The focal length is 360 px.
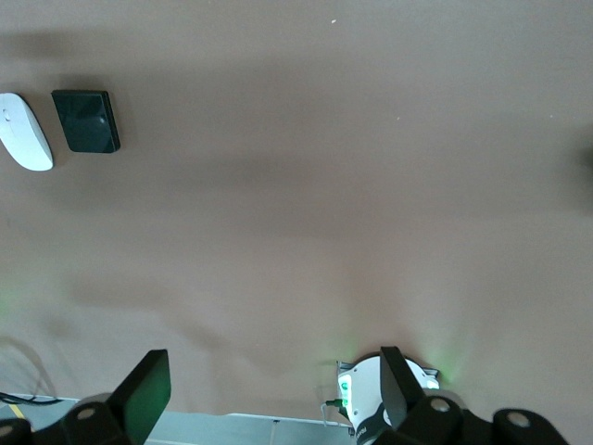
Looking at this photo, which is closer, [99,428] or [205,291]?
[99,428]

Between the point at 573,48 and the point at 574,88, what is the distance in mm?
44

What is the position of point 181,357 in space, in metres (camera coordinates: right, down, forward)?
(-0.245, 0.278, 0.744)

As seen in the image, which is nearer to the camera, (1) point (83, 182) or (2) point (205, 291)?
(1) point (83, 182)

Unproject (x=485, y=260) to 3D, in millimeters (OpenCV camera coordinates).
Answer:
(282, 56, 536)

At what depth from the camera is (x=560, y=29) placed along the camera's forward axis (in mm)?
381

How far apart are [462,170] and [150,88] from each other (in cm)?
42.5

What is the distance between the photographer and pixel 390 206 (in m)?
0.511

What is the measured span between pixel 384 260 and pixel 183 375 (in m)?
0.518

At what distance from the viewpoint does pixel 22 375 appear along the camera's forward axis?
860 mm

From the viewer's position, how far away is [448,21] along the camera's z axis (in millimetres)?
391

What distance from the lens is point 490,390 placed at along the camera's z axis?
2.225 ft

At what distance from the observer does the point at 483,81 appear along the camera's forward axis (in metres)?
0.416

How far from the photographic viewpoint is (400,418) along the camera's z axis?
0.118 metres

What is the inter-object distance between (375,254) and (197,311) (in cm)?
34.7

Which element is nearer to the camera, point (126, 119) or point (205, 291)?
point (126, 119)

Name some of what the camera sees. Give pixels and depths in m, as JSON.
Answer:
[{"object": "mouse", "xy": [25, 133], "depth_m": 0.501}, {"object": "phone", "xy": [86, 121], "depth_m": 0.486}]

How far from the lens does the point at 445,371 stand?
66.6 centimetres
